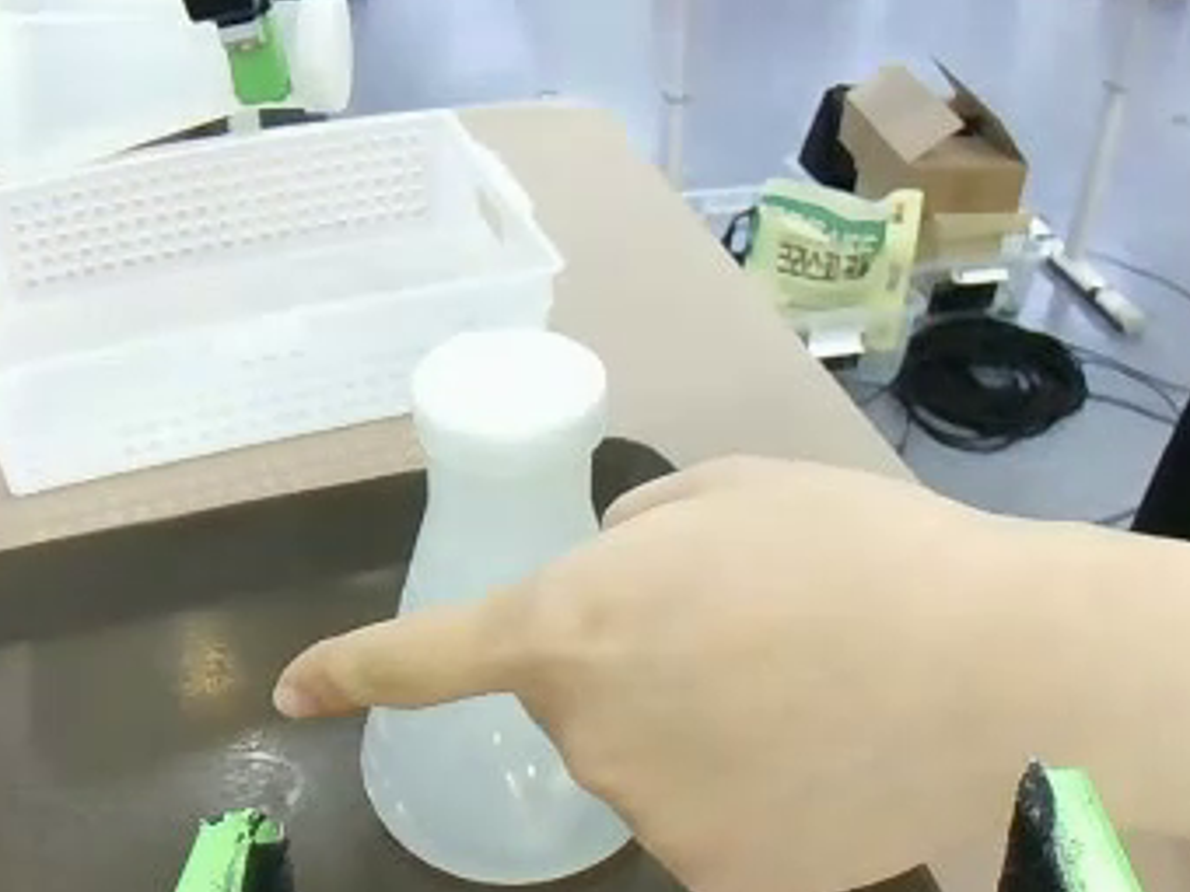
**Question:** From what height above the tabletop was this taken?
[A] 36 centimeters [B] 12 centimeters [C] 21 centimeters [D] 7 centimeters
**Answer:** A

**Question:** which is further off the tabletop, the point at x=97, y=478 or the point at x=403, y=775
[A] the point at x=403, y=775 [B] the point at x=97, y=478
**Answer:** A

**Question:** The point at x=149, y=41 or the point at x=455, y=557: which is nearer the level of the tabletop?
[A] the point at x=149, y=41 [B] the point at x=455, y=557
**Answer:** B

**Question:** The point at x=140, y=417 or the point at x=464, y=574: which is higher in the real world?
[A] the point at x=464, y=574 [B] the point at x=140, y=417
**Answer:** A

